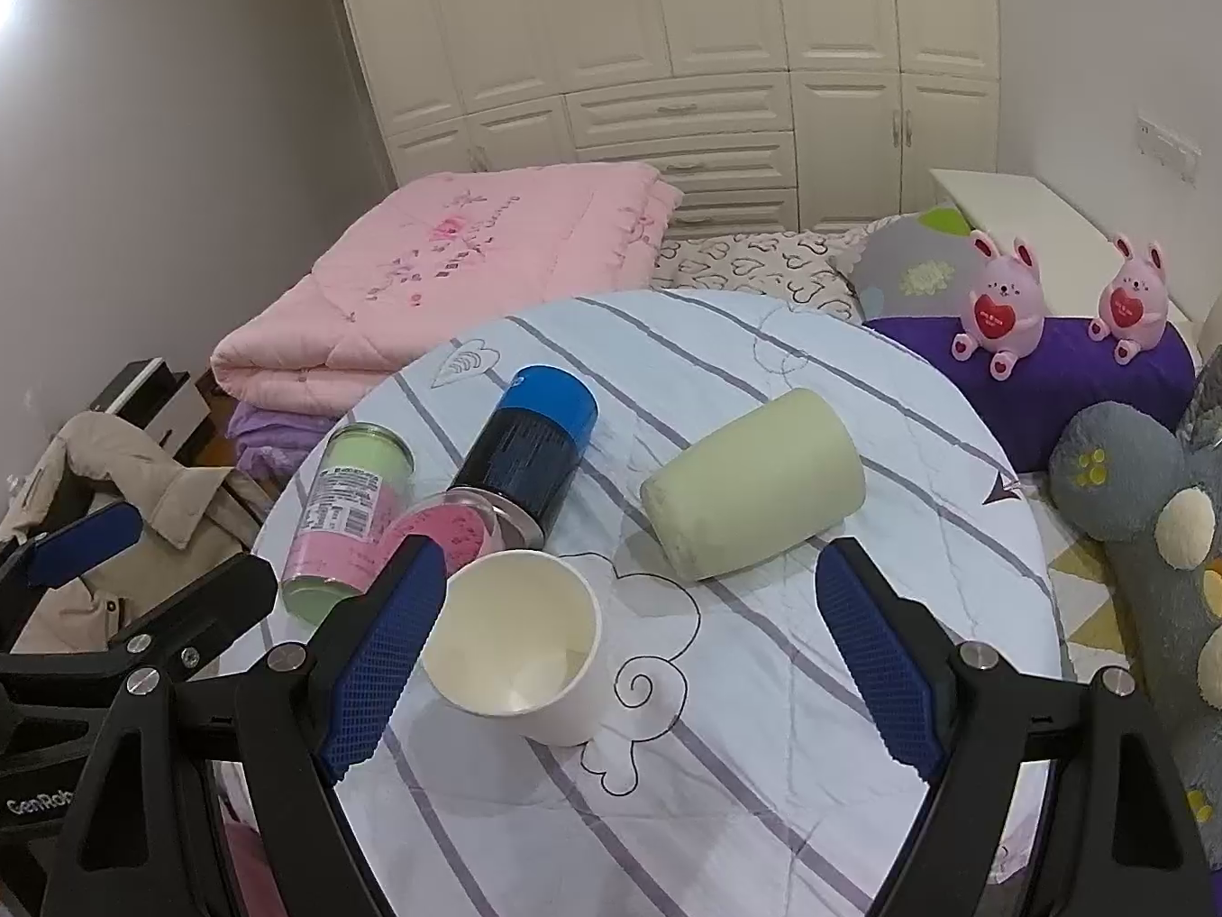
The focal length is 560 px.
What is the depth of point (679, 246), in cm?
159.8
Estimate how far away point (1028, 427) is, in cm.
58.9
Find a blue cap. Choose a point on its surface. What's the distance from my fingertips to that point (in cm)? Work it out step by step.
Where the fingertips would meet: pixel (632, 552), depth ≈ 12.9 cm
Blue cap: pixel (540, 389), depth ≈ 35.0 cm
Ahead = object depth − fingertip depth = 35.0 − 12.9 = 22.1 cm
Right of the fingertips ≈ -5.7 cm
Down from the fingertips ≈ -4.2 cm
Distance = √(ahead² + right² + down²) = √(22.1² + (-5.7)² + (-4.2)²) = 23.2 cm
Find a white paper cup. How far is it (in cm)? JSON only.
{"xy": [515, 646], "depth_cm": 23.8}
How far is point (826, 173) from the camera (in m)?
1.79
